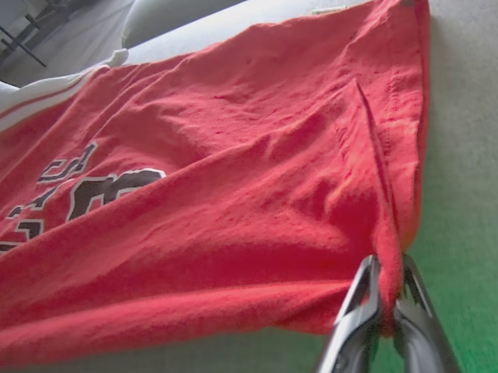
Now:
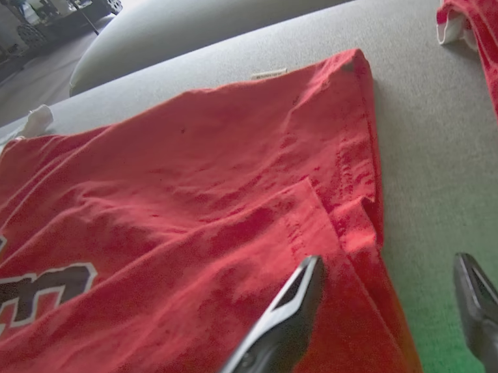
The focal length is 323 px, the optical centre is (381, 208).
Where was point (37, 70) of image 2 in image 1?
[83, 21]
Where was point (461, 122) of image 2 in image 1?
out of view
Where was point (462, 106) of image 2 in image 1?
out of view
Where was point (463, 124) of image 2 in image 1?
out of view
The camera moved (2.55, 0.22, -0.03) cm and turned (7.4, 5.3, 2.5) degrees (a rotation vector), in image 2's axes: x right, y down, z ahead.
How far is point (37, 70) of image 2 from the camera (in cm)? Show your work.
In image 1: (83, 21)
Lens distortion: too large to triangulate
Estimated depth ≈ 178.0 cm
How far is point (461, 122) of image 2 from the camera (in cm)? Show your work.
In image 1: out of view, so can't triangulate
Estimated depth ≈ 16.4 cm
